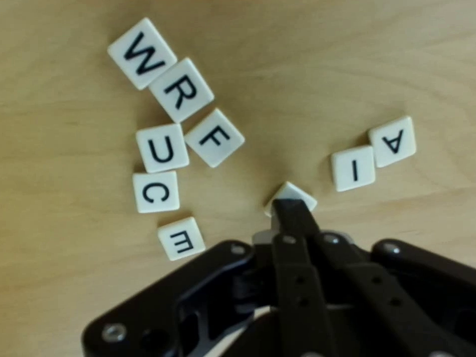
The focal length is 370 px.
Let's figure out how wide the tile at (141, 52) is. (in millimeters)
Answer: 19 millimeters
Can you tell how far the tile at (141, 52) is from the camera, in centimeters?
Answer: 13.3 centimeters
